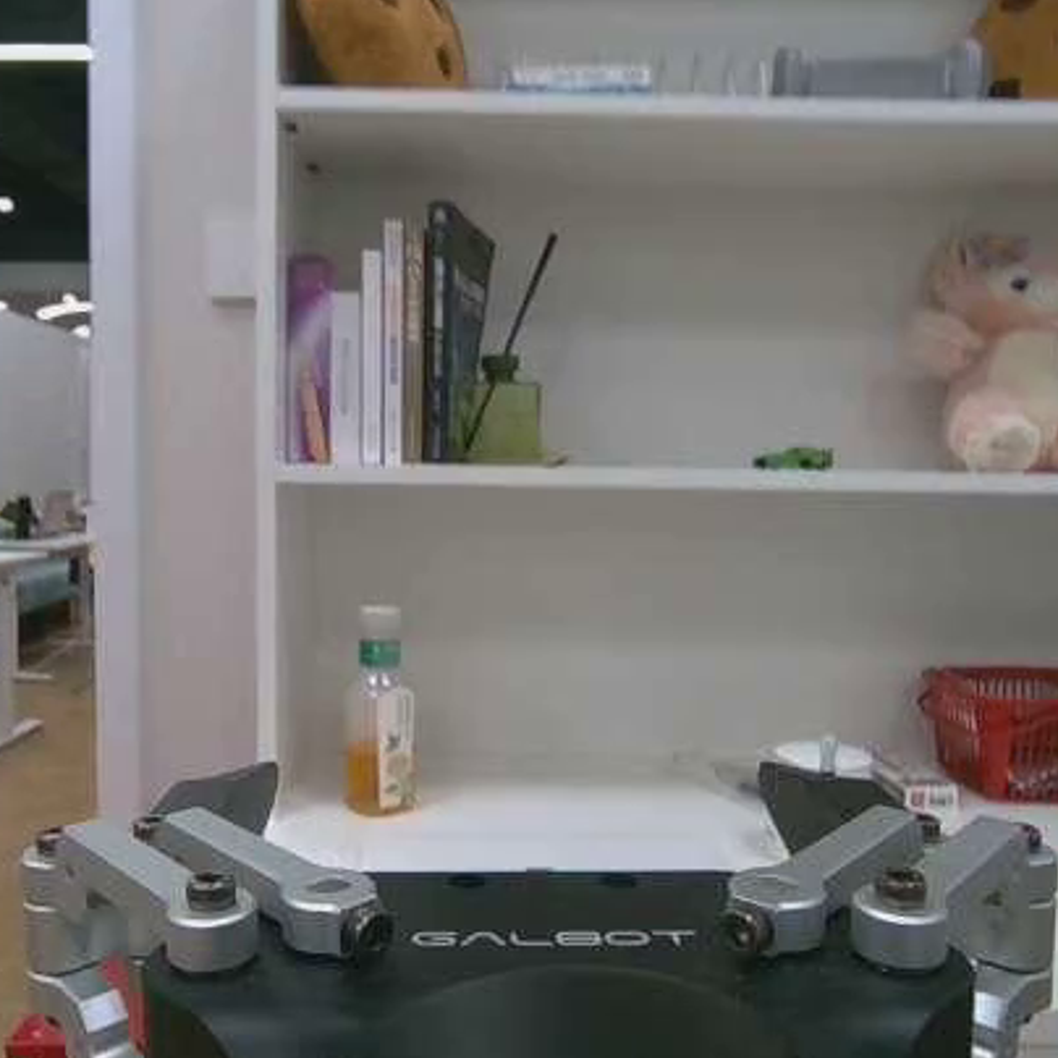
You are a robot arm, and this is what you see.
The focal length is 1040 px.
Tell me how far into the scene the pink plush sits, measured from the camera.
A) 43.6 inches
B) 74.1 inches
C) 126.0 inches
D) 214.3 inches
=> A
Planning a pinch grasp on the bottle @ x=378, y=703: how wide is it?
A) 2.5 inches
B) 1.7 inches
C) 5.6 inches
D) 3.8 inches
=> A
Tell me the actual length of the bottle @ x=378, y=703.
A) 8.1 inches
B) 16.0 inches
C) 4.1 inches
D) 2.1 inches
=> A
